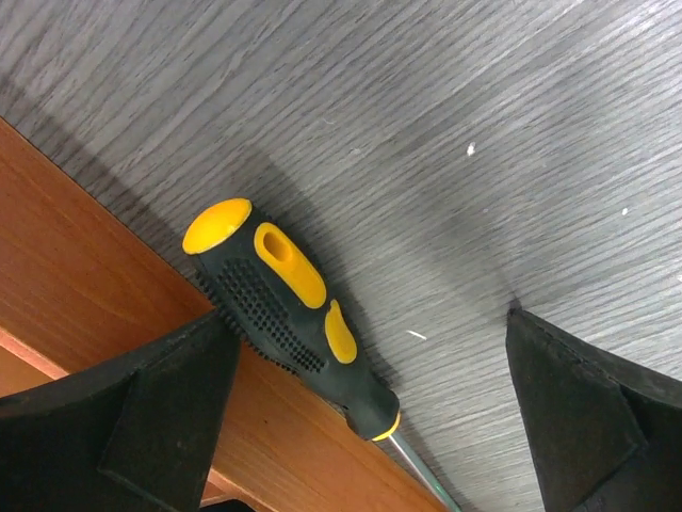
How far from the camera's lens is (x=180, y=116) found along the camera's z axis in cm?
12.7

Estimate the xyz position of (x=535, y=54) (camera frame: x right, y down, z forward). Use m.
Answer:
(0.044, -0.045, 0.100)

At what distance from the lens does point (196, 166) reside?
0.444 feet

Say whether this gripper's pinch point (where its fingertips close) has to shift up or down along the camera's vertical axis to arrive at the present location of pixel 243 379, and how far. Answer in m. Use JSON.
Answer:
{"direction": "down", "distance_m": 0.024}

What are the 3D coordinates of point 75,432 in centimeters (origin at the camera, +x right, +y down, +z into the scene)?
(-3.9, 2.6, 7.1)

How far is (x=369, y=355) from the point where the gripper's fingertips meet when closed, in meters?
0.027

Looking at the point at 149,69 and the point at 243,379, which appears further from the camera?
the point at 243,379

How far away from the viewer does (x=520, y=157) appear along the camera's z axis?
0.374ft

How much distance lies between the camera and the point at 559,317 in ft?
0.465

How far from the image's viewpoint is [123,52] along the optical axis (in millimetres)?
119

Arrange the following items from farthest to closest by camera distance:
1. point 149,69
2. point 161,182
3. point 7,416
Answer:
point 161,182 > point 149,69 > point 7,416

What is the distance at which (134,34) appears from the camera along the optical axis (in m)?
0.116

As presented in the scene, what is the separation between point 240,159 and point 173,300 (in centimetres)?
5.4

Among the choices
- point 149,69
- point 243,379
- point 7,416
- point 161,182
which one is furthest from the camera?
point 243,379

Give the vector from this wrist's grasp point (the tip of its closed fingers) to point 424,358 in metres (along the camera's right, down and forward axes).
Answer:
(0.020, 0.019, 0.016)

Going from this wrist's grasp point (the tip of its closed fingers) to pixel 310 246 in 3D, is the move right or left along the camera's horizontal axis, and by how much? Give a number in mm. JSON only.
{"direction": "left", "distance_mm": 20}

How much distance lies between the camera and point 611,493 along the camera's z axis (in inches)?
3.07

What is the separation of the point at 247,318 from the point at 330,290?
0.028m

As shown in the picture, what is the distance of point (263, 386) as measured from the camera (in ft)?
0.548

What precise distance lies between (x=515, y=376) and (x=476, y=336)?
22 mm

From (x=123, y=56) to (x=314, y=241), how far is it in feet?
0.227

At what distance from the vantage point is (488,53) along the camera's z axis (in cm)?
10.1

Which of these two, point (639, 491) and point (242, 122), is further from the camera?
point (242, 122)

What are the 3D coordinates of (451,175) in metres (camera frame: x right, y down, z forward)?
(0.030, -0.021, 0.121)

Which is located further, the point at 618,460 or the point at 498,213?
the point at 498,213
